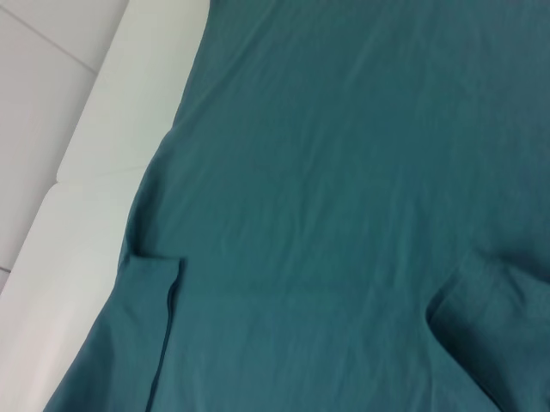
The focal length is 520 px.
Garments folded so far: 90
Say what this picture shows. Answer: A teal piece of cloth, which looks like a garment, is spread out over a white surface.
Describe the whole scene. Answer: A dark teal cloth that looks like a garment covers most of the view, lying mostly flat with folds toward the bottom. A white surface shows along the left side, with pale panels and thin seams beyond it in the upper left.
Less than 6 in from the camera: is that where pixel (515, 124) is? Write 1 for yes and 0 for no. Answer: 0
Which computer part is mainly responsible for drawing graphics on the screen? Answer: The graphics card (GPU)
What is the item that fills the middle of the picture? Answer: It is a piece of teal fabric that looks like a garment.
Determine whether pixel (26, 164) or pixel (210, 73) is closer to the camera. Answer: pixel (210, 73)
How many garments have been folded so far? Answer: 90 garments
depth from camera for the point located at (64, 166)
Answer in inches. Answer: 35.3
